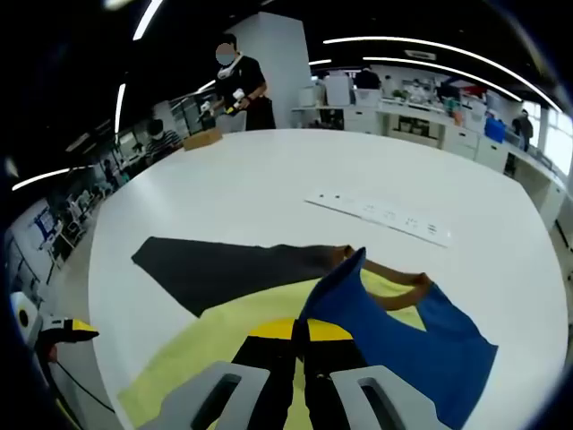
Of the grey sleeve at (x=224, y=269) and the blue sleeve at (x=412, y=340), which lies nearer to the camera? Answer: The blue sleeve is nearer the lens.
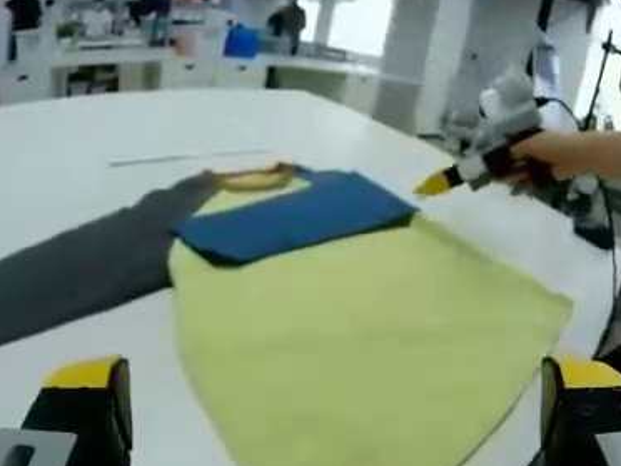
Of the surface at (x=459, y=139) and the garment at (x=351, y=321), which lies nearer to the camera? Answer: The garment at (x=351, y=321) is nearer the lens.
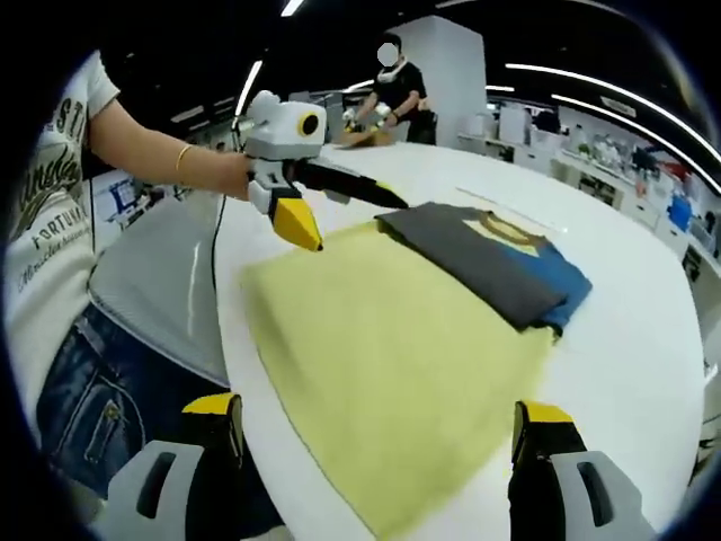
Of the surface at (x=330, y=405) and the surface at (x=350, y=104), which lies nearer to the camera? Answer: The surface at (x=330, y=405) is nearer the lens.
